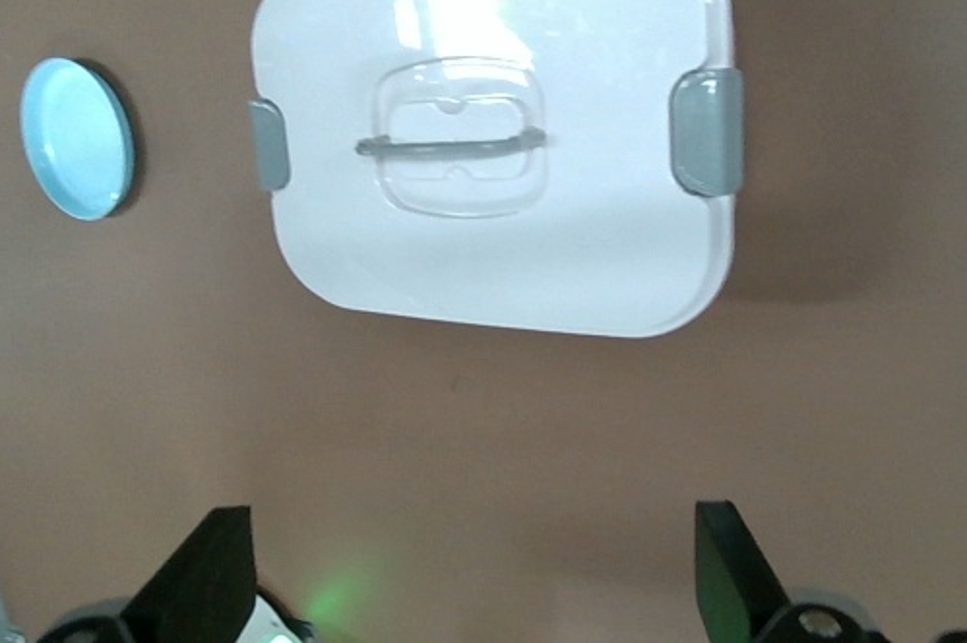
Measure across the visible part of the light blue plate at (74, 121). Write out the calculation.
Actual size ≈ 19.0 cm
Opposite edges: (50, 58), (103, 216)
Size in the image = sqrt((103 - 50)^2 + (216 - 58)^2) = 167 px
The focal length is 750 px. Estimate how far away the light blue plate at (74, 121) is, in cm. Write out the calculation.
Depth = focal length * actual size / size in the image = 750 * 19.0 / 167 = 85.3 cm
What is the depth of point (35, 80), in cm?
87.8
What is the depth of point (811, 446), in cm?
56.2
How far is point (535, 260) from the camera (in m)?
0.462
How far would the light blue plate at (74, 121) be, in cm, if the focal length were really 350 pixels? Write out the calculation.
Depth = focal length * actual size / size in the image = 350 * 19.0 / 167 = 39.8 cm
